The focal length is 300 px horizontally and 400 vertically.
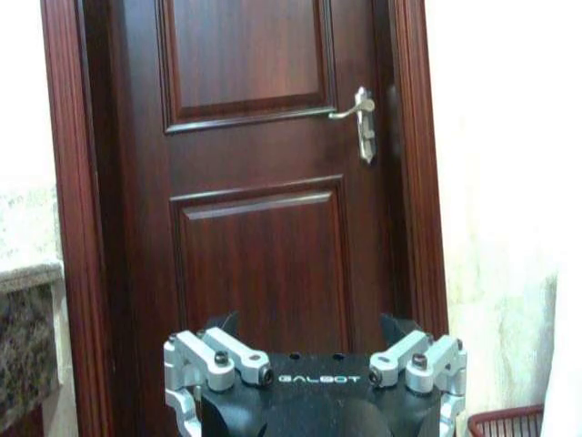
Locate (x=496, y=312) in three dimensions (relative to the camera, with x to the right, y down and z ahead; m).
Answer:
(0.465, 0.153, 0.679)

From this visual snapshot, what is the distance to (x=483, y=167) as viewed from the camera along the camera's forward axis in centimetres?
67.9

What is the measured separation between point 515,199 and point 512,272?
0.414 feet

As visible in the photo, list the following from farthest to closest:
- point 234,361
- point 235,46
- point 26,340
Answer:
point 235,46 → point 26,340 → point 234,361

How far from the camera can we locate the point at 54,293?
586mm

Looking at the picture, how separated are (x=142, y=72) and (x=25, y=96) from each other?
0.763 feet

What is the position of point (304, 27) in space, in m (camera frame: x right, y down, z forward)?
(0.026, -0.377, 0.759)

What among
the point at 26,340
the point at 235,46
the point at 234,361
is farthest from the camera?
the point at 235,46

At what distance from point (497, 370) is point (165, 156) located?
875mm

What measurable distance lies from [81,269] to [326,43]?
2.266 ft

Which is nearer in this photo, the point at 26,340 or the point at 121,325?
the point at 26,340

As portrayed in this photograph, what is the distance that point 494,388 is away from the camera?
67.9 cm

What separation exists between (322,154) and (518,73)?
47.3 cm

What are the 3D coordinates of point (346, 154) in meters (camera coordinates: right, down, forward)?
(0.136, -0.134, 0.764)

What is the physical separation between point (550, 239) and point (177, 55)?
950 millimetres

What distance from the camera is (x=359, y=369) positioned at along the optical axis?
134mm

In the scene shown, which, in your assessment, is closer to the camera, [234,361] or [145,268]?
[234,361]

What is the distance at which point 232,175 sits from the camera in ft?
2.452

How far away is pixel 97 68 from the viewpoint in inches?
26.18

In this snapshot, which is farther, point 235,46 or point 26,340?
point 235,46

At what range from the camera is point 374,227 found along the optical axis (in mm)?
767

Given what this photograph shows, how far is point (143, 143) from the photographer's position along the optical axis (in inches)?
28.76

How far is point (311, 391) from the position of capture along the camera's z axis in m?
0.125
